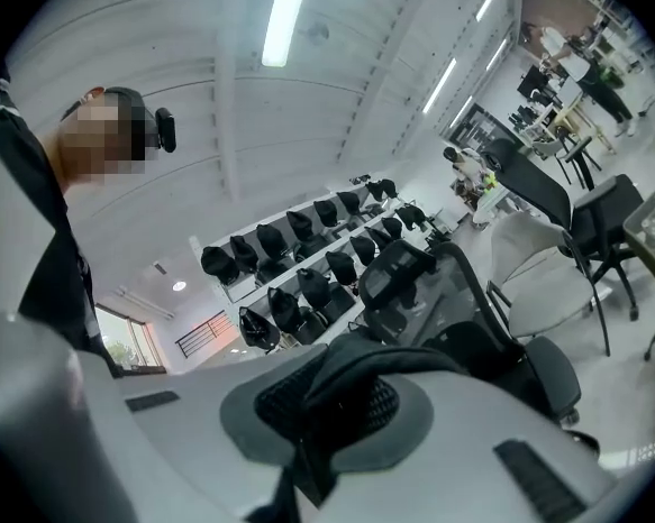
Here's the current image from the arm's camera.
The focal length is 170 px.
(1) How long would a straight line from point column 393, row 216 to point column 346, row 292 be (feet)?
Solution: Straight line: 3.0 feet.
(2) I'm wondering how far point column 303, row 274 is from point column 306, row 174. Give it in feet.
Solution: ~7.2 feet
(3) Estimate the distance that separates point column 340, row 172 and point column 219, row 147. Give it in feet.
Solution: Straight line: 7.4 feet.
